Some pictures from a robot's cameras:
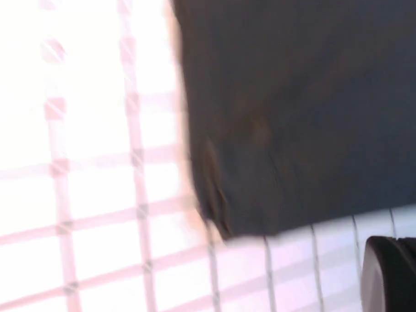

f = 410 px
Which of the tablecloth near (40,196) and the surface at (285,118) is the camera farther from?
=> surface at (285,118)
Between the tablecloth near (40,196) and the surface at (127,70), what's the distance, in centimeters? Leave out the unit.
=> 9.6
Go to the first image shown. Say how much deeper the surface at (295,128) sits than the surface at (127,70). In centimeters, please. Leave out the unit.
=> 5.6
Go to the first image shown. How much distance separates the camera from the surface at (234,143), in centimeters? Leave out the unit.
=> 31.2
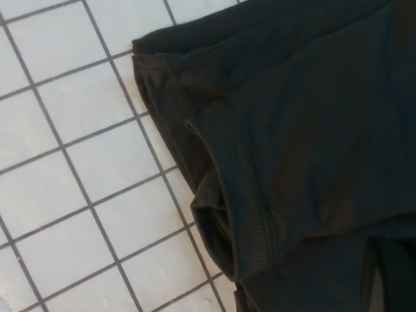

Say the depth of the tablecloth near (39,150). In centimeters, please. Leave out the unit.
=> 24.9
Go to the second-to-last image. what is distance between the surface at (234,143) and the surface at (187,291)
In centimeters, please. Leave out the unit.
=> 11.2
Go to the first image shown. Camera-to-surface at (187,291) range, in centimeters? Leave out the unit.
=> 29.5
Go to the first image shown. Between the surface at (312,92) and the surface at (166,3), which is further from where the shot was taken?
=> surface at (312,92)
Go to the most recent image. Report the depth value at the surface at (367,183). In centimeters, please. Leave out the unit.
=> 24.5
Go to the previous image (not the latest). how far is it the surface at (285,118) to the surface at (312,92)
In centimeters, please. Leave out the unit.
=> 3.7
